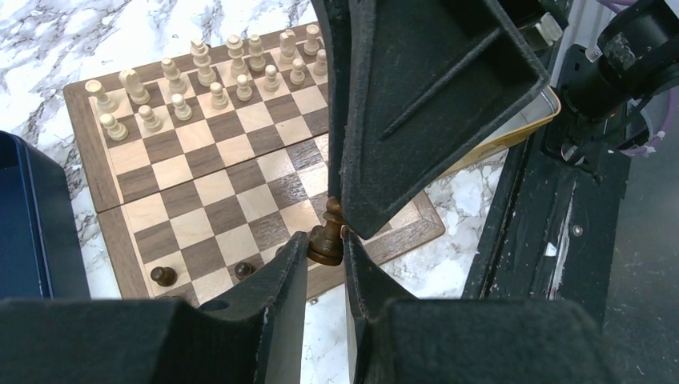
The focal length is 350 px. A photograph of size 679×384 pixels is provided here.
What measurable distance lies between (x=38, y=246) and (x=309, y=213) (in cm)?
21.0

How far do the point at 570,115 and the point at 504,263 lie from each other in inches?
8.64

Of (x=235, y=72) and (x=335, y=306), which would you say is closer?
(x=335, y=306)

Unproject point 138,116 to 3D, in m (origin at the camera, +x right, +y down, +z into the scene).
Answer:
(-0.201, -0.078, 0.337)

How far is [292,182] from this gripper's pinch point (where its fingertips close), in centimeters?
19.5

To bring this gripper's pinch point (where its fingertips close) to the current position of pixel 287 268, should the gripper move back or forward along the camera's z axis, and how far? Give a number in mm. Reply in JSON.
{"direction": "back", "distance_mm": 49}

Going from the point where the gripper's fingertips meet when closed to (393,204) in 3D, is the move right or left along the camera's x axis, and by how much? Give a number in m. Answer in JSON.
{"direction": "right", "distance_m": 0.025}

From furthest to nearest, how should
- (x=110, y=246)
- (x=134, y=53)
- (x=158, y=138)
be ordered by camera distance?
(x=134, y=53) → (x=158, y=138) → (x=110, y=246)

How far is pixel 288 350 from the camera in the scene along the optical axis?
8.9 centimetres

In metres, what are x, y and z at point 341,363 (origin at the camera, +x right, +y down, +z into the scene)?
(-0.001, 0.151, 0.311)

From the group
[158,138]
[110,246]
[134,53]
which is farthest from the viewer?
[134,53]

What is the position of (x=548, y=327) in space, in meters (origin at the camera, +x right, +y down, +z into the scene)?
(0.019, 0.012, 0.032)

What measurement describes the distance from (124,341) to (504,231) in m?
0.40

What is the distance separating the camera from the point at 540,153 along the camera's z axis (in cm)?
42.6

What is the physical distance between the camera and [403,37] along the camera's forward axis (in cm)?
11.2

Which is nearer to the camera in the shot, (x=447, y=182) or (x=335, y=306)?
(x=335, y=306)

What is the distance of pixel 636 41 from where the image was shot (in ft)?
1.12

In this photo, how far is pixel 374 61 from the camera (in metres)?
0.11

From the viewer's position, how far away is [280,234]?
0.32 meters

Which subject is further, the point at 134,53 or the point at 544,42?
the point at 134,53

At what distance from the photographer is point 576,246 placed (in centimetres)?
38.5

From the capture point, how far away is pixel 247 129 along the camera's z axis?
1.147 feet

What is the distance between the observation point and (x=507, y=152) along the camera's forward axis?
420 millimetres

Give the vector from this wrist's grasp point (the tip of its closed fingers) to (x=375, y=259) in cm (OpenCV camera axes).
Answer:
(3.8, 4.0, 17.5)

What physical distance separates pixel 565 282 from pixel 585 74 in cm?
25.4

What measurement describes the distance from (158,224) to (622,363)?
46.9cm

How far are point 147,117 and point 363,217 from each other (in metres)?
0.28
